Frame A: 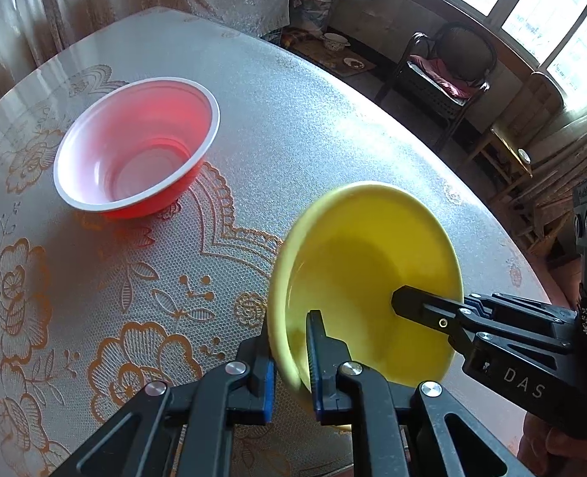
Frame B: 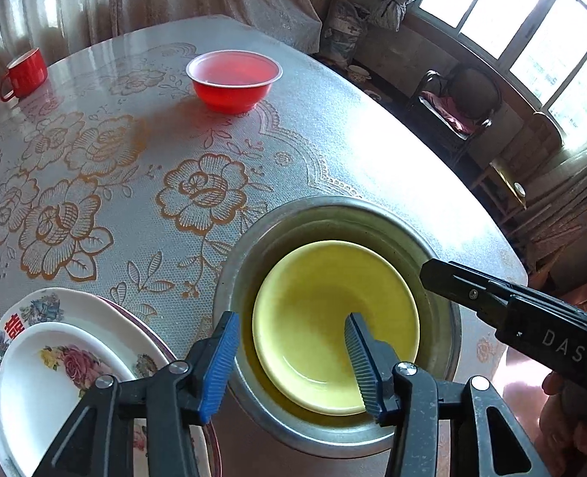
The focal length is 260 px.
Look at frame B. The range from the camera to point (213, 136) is 10.4 inches.
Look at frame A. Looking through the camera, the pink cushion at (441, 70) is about 51.1 inches away.
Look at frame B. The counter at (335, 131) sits 12.4 inches from the camera.
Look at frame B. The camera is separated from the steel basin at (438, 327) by 6.5 inches.
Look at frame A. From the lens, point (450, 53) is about 48.7 inches away.
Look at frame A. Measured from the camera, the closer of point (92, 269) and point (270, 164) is point (92, 269).
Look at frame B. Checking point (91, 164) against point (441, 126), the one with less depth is point (91, 164).
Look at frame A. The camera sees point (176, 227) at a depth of 6.4 inches.
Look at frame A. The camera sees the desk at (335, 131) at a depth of 8.9 inches.
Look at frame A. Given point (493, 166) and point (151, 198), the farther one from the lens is point (493, 166).
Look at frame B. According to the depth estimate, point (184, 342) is 6.4 inches from the camera.
